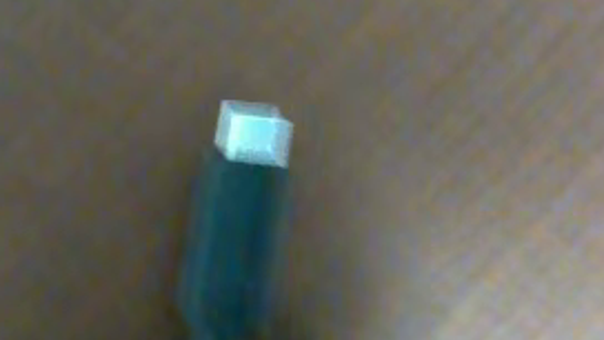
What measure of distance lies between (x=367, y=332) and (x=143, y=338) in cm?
3.1

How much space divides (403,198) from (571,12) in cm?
3.7

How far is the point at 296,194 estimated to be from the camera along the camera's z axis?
4.01 inches

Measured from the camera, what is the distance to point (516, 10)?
0.113 m

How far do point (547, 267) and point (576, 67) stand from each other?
29 mm

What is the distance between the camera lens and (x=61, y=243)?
9.4cm

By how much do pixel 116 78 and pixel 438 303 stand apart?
0.054 meters

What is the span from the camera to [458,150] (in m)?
0.108

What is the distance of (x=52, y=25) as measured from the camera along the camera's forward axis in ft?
0.320

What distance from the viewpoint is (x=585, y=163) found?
112 millimetres

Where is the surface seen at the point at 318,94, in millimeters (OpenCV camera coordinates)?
(2, -11, 105)

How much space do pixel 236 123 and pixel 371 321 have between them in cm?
3.3

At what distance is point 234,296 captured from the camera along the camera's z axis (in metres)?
0.094

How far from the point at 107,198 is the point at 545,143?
62 millimetres

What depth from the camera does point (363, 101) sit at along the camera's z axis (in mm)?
106

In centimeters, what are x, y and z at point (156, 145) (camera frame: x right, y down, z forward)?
(-2.0, -0.3, 9.9)

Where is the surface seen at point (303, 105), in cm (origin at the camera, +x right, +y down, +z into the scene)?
(0.0, -0.9, 10.4)

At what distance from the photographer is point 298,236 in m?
0.101
